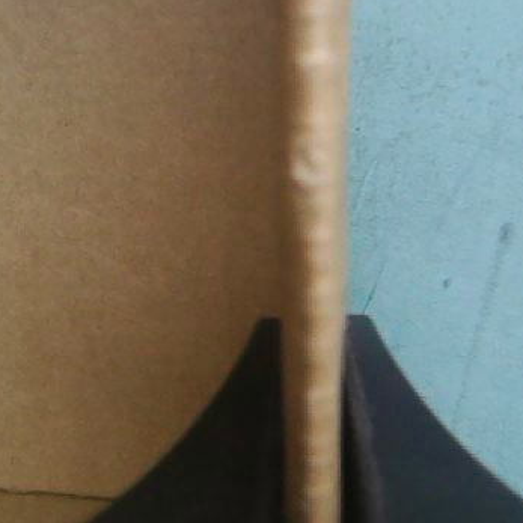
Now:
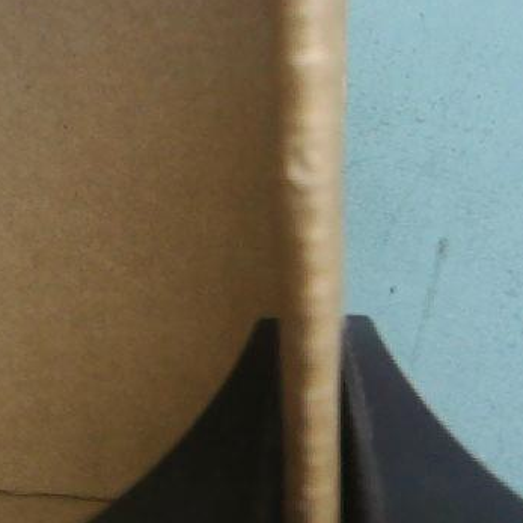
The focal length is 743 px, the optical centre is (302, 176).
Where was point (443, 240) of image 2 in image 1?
[507, 225]
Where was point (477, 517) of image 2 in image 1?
on the gripper
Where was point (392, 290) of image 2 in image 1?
[446, 283]
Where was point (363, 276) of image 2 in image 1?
[413, 266]
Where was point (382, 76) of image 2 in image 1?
[437, 27]
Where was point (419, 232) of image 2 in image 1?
[479, 216]
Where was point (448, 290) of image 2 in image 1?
[511, 282]
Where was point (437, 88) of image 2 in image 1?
[504, 41]
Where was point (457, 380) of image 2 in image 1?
[519, 386]
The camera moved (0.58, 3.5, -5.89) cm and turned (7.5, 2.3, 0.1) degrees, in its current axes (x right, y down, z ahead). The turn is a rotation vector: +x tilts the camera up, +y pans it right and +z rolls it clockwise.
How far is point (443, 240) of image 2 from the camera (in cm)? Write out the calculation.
Same point in image 1: (507, 225)
Lens distortion: small
Corrected for the turn = (507, 225) rotated by (-7.5, -2.3, -0.1) degrees = (479, 323)
Parallax in y = 323 − 240 = 83 px
Pixels from centre = 323 − 176 = 147 px
Depth = (focal length × move down − pixels from centre × move ahead) ÷ parallax = (743 × 3.5 − 147 × (-5.89)) ÷ 83 = (2600.5 − (-865.83)) ÷ 83 = 3466.33 ÷ 83 = 41.8 cm
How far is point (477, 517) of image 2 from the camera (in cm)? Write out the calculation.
Same point in image 1: it moves with the camera, so can't triangulate
Depth by eye ≈ 6.8 cm
